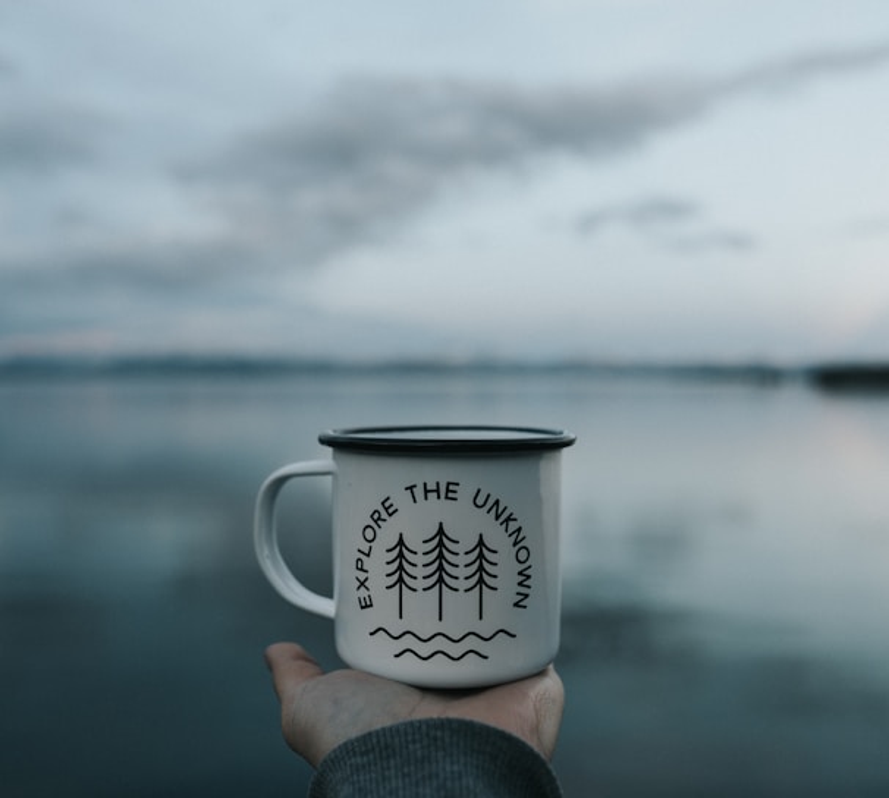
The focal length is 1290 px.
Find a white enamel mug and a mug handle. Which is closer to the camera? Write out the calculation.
White enamel mug: pixel (436, 552), depth: about 43.5 cm
Mug handle: pixel (270, 537), depth: about 49.4 cm
Comparison: 43.5 < 49.4
Closer to the camera: white enamel mug
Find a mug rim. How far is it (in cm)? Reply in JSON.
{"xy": [448, 439], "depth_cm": 45.5}
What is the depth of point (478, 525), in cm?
43.5
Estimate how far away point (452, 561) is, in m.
0.435
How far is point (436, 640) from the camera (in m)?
0.440
